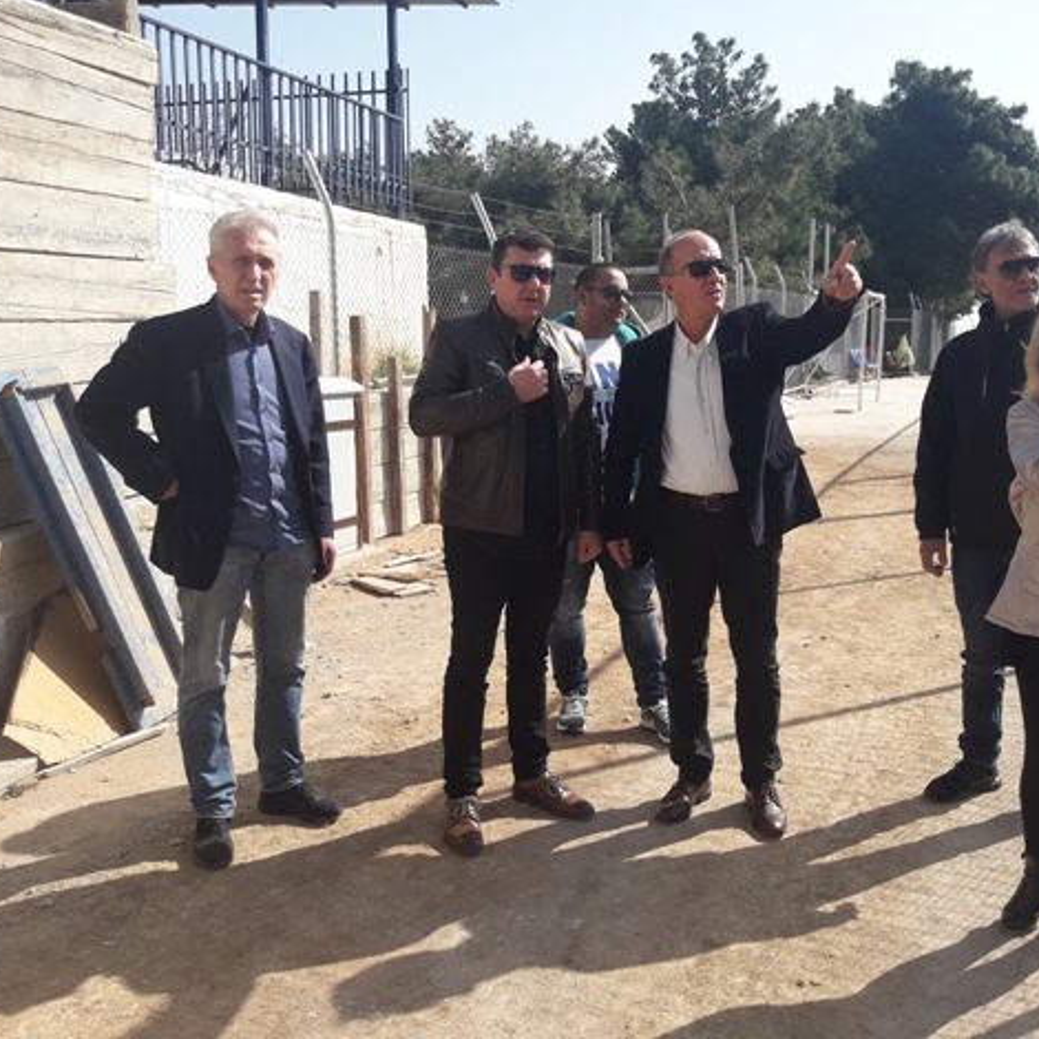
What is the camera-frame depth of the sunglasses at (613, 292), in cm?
399.1
